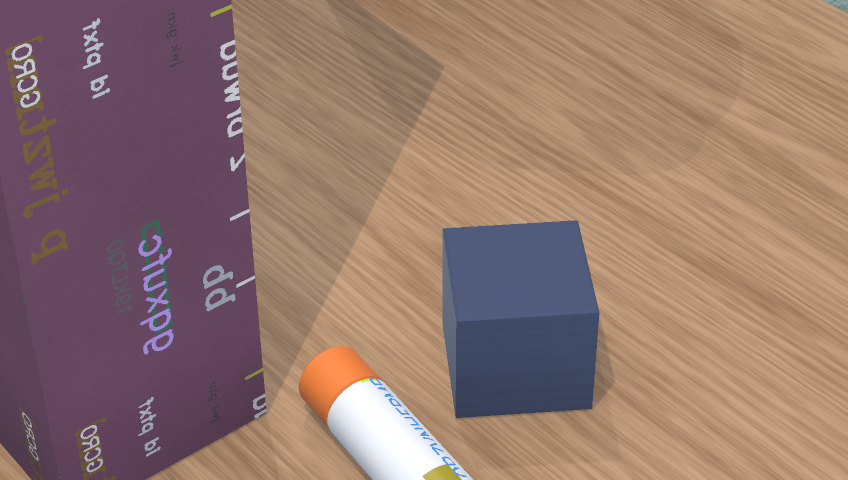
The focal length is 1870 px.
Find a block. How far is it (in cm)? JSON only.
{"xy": [519, 318], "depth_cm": 43.3}
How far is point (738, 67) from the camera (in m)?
0.564
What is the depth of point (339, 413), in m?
0.436
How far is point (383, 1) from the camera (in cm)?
59.3
